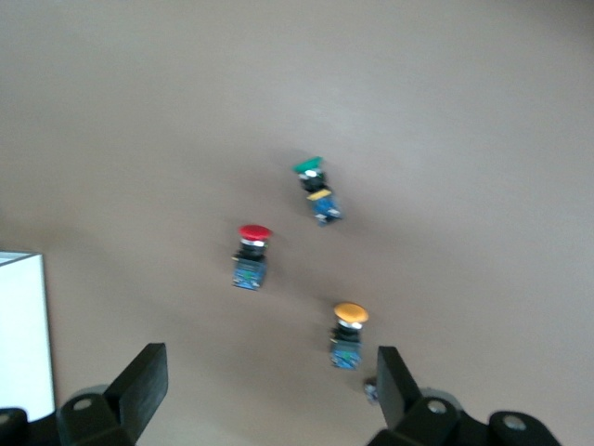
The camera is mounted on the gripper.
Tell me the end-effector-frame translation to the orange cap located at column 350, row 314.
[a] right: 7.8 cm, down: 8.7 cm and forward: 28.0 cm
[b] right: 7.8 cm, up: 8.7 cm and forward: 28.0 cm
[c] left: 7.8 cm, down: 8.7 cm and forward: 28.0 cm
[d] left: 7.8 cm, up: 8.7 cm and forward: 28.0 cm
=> a
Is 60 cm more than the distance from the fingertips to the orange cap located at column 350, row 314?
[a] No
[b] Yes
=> b
